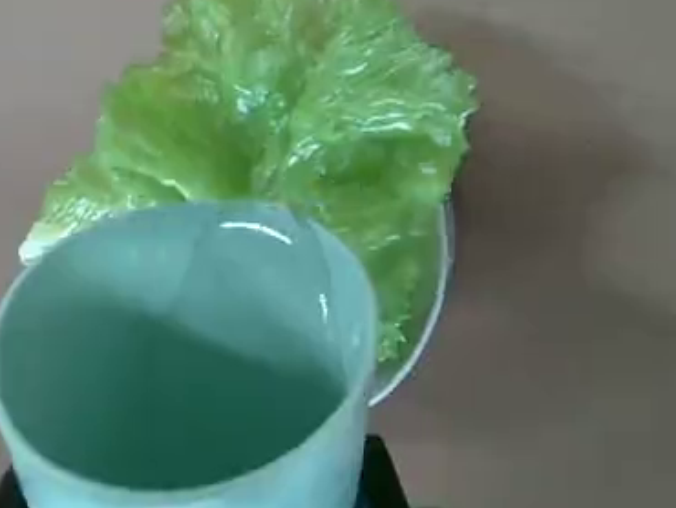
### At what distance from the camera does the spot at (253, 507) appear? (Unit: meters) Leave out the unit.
0.101

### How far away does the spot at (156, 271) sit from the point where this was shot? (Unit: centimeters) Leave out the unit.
14.6

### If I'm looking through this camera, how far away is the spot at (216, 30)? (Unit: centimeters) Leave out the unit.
20.8

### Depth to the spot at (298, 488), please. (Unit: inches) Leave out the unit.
4.1

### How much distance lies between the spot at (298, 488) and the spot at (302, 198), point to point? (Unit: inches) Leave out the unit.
4.7

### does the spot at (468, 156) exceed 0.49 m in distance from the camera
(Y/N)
N

